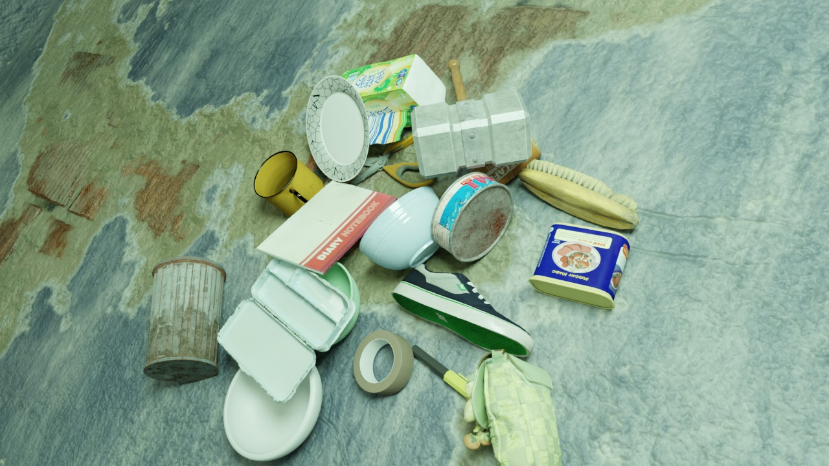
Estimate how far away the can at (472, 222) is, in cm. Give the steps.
Endpoints: (498, 182), (445, 250)
Real size ≈ 12.9 cm
Size in the image = √((498 - 445)² + (250 - 182)²) = 86 px
Focal length ≈ 590 px
Distance from the camera = focal length × real size / size in the image = 590 × 12.9 / 86 = 88.5 cm
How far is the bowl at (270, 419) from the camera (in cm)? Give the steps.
Endpoints: (223, 412), (319, 412)
Real size ≈ 15.2 cm
Size in the image = 319 - 223 = 96 px
Distance from the camera = focal length × real size / size in the image = 590 × 15.2 / 96 = 93.4 cm
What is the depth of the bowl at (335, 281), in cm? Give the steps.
Endpoints: (273, 260), (342, 339)
Real size ≈ 17.2 cm
Size in the image = √((342 - 273)² + (339 - 260)²) = 105 px
Distance from the camera = focal length × real size / size in the image = 590 × 17.2 / 105 = 96.6 cm
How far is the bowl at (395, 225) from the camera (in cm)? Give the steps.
Endpoints: (413, 189), (413, 267)
Real size ≈ 12.2 cm
Size in the image = 267 - 189 = 78 px
Distance from the camera = focal length × real size / size in the image = 590 × 12.2 / 78 = 92.3 cm
